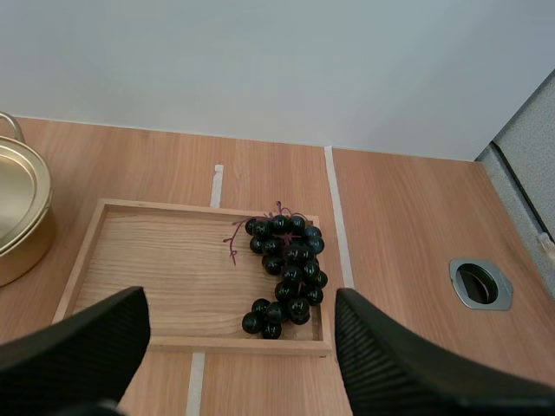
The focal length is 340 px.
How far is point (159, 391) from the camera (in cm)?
30.6
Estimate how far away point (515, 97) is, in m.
0.483
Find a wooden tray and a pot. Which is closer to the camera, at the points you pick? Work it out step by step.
Wooden tray: pixel (166, 249), depth ≈ 38.4 cm
Pot: pixel (28, 229), depth ≈ 30.2 cm
Comparison: 30.2 < 38.4
Answer: pot
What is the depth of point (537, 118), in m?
0.484
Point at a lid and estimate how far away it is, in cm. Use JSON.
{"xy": [26, 192], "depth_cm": 32.5}
